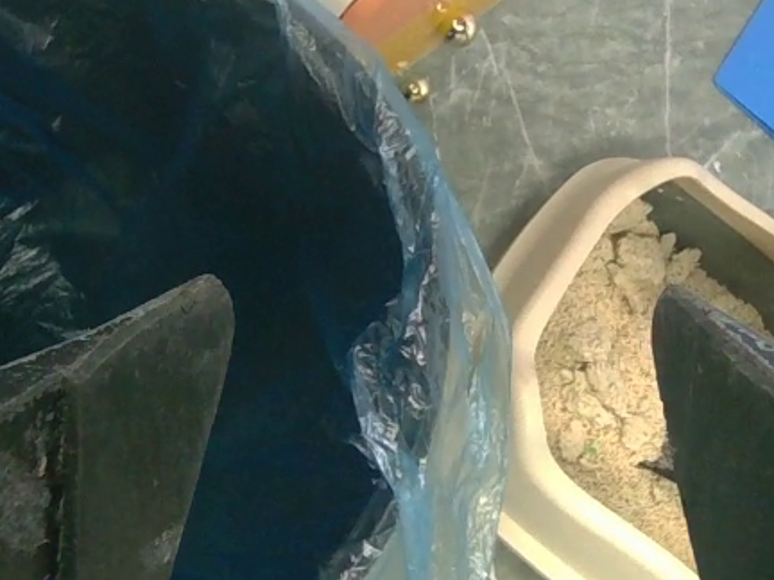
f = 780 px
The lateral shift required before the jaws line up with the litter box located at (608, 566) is 83 millimeters right.
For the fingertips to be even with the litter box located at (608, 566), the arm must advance 33 millimeters.
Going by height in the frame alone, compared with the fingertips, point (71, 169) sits higher.
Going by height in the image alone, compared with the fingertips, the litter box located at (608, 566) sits lower.
